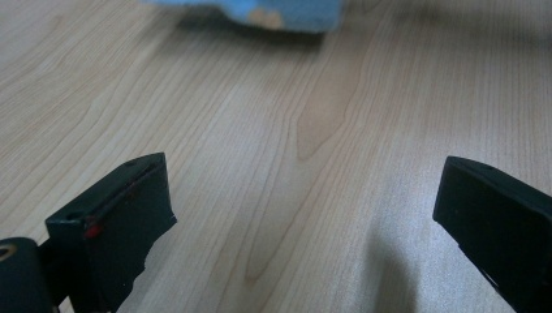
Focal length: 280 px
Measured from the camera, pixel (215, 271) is 0.11 m away.
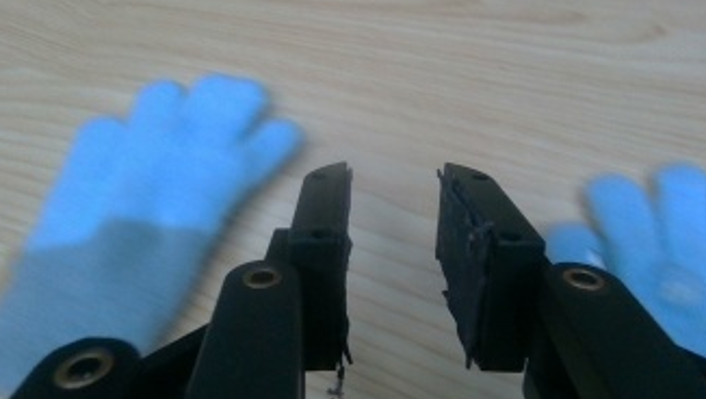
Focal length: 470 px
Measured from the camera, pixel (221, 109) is 0.18 m away.
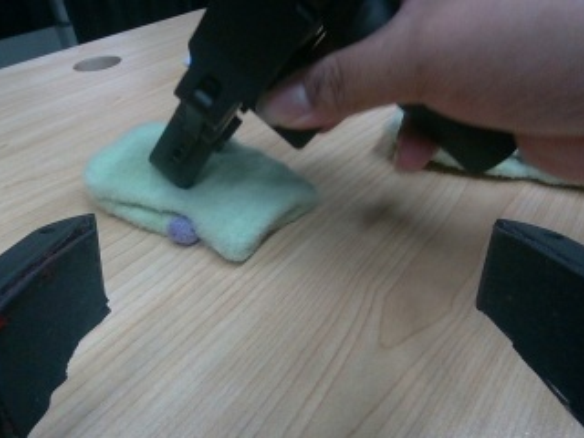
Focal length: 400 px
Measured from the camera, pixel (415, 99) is 0.12 m away.
